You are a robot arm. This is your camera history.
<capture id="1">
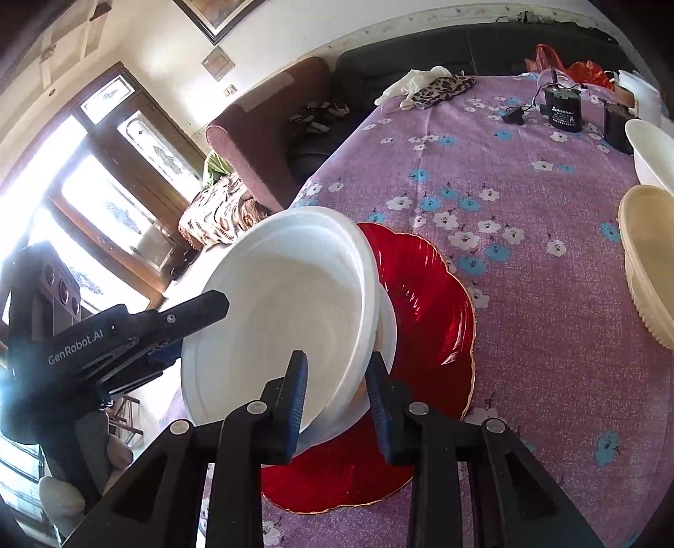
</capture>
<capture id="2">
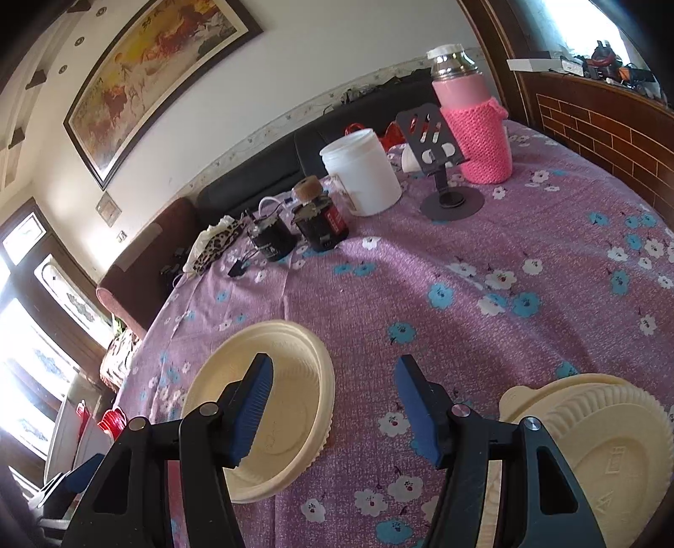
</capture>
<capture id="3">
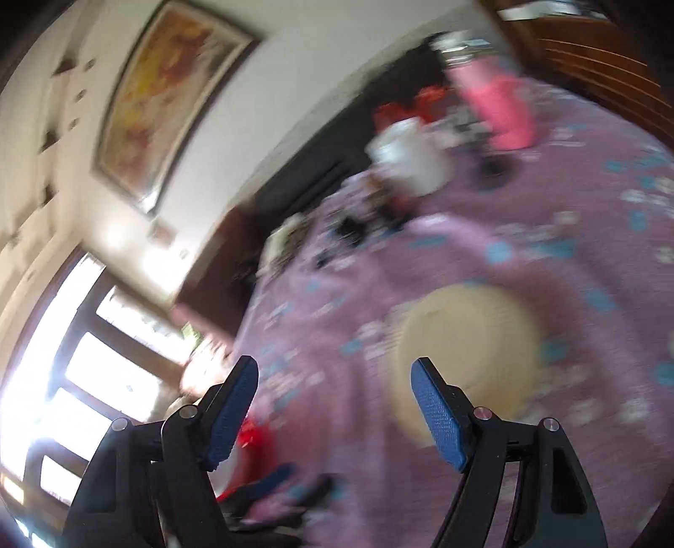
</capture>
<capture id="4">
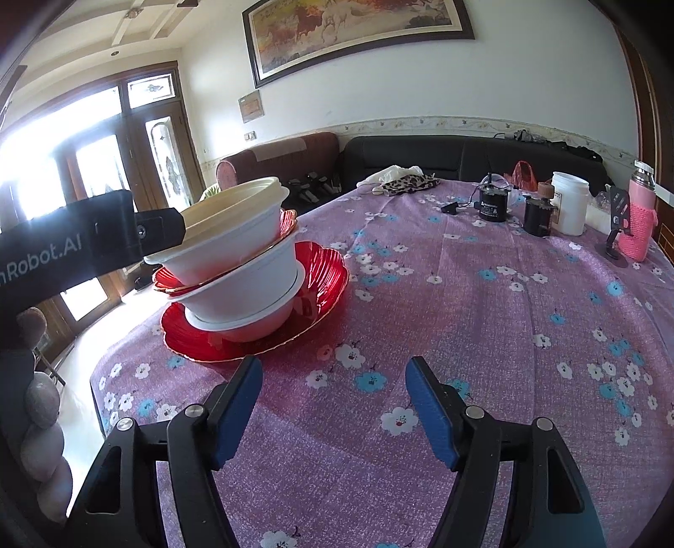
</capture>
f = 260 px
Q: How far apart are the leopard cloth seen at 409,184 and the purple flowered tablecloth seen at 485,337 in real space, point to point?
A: Approximately 50.5cm.
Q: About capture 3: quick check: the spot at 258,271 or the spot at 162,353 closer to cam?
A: The spot at 258,271.
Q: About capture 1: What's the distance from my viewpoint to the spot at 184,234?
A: Approximately 226.6cm.
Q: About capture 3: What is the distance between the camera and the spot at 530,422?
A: Approximately 13.1cm.
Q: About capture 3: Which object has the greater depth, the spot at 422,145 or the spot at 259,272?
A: The spot at 259,272.
